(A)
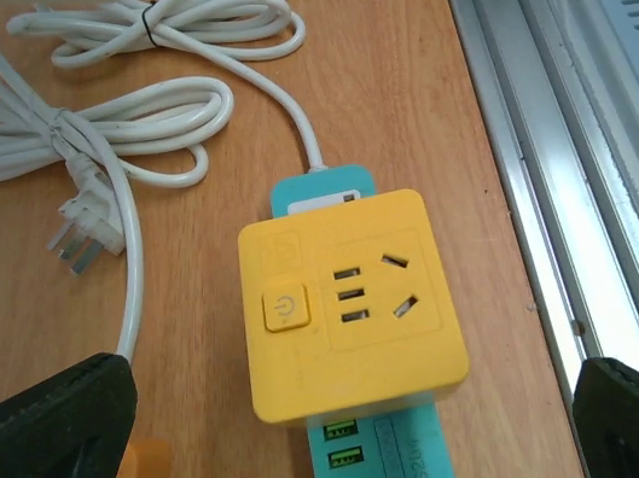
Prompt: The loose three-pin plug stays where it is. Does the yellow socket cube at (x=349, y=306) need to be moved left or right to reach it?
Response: left

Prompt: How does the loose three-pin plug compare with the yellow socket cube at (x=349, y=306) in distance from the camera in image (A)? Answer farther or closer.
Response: farther

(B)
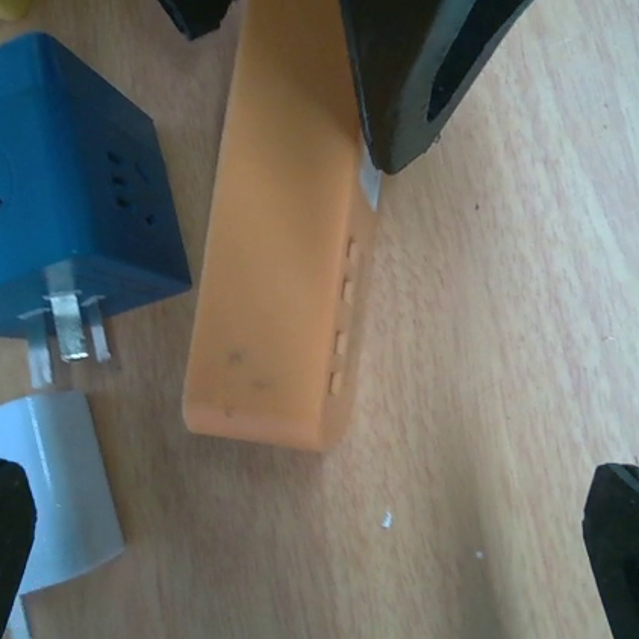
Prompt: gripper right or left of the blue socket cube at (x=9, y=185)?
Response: right

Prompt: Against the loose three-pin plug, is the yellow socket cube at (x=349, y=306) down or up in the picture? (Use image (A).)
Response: down

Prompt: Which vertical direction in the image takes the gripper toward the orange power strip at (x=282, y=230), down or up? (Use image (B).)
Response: up

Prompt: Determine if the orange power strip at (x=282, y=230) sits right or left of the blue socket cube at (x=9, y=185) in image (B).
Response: right

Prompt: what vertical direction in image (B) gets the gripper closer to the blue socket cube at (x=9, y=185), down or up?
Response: up

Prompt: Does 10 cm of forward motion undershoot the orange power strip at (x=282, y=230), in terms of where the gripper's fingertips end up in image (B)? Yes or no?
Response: no

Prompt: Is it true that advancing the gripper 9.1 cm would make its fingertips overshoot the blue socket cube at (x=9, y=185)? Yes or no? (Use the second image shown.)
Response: yes

